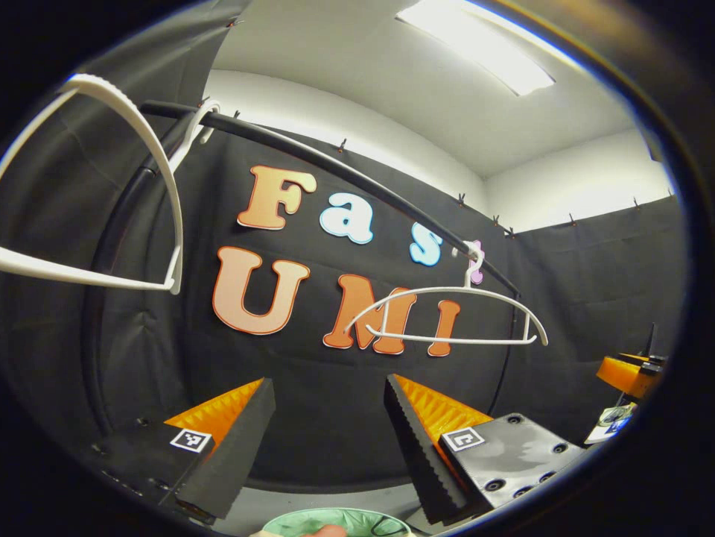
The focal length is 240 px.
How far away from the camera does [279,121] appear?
1153mm

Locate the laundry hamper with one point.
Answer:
[338, 520]

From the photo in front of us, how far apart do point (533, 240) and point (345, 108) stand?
176.5 cm

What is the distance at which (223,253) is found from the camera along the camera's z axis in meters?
0.733

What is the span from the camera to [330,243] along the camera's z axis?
90.4 cm

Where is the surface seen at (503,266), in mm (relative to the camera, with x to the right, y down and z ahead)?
(866, -15, 1213)

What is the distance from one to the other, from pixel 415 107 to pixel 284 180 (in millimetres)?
1684

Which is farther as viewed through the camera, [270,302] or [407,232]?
[407,232]

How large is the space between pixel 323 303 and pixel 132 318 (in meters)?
0.700

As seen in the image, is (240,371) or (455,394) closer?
(240,371)

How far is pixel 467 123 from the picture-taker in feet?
5.655

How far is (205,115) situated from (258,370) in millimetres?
813

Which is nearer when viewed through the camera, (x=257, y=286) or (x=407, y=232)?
(x=257, y=286)

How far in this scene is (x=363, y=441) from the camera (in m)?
0.743

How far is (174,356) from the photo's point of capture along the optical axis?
0.598 metres

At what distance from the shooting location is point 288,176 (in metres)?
0.908

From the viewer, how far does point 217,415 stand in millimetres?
82

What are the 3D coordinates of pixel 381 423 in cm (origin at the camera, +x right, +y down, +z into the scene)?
(12.2, 71.5, 78.2)
